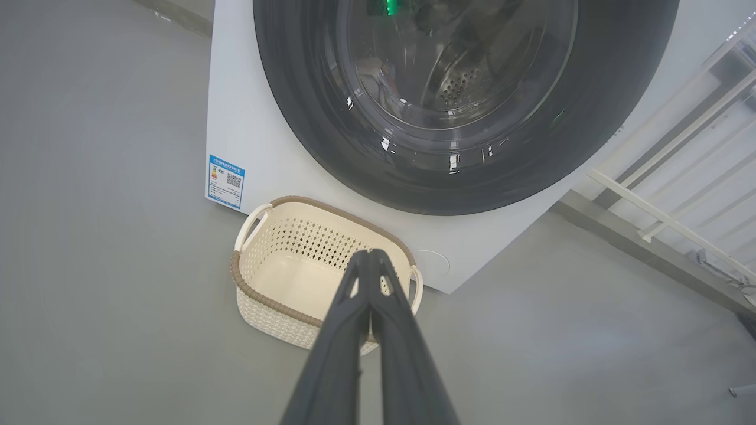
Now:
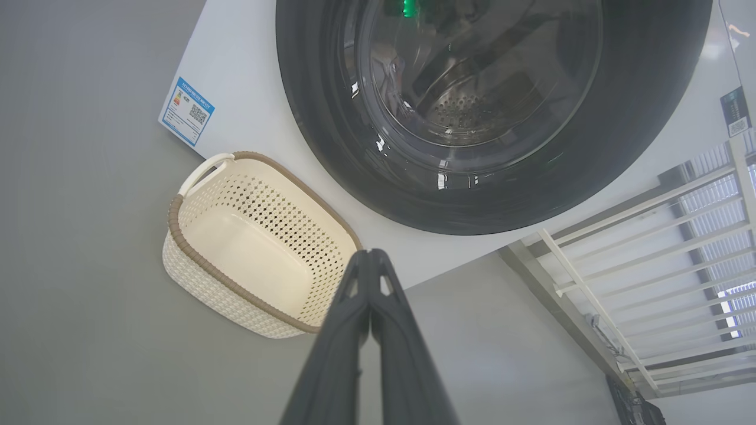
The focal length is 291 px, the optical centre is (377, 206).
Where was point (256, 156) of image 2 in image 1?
[290, 199]
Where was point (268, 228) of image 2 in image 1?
[321, 259]
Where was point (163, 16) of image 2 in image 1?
[184, 110]
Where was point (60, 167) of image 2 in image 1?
[140, 259]
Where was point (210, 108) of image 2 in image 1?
[241, 172]
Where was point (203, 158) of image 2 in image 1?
[247, 215]
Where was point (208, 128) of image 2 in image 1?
[245, 189]
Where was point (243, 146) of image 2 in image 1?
[277, 194]
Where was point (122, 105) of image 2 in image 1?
[173, 194]
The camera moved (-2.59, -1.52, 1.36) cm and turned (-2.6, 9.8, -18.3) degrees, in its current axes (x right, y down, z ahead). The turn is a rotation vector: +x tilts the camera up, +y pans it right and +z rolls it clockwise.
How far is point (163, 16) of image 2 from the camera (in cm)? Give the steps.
Match in image 1: (184, 110)
Lens distortion: too large to triangulate
Estimated depth ≈ 60.2 cm
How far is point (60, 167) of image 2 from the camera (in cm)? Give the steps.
Match in image 1: (140, 259)
Lens distortion: too large to triangulate
Estimated depth ≈ 36.0 cm
